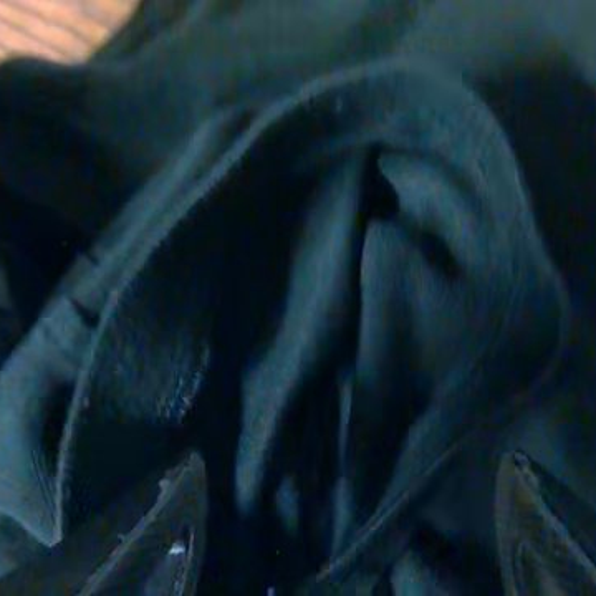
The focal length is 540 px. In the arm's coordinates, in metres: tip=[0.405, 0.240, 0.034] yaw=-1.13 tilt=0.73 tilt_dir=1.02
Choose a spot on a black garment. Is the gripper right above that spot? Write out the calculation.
Black garment: at (431, 254)
Going straight down, the gripper lands at: (422, 464)
Error right in the image: about 0.006 m
Error up in the image: about 0.049 m
Image right, in the arm's axes = (cos(yaw), sin(yaw)) = (cos(-1.13), sin(-1.13)) = (0.427, -0.904)
Image up, in the arm's axes = (-sin(yaw), cos(yaw)) = (0.904, 0.427)
Move = error right * image right + error up * image up = 0.006 * (0.427, -0.904) + 0.049 * (0.904, 0.427) = (0.047, 0.015) m
Target = tip + move = (0.405, 0.240) + (0.047, 0.015) = (0.452, 0.255) m
Distance to move = sqrt(0.047^2 + 0.015^2) = 0.049 m
Lined up (within 0.02 m)? 0.049 >= 0.02, so no
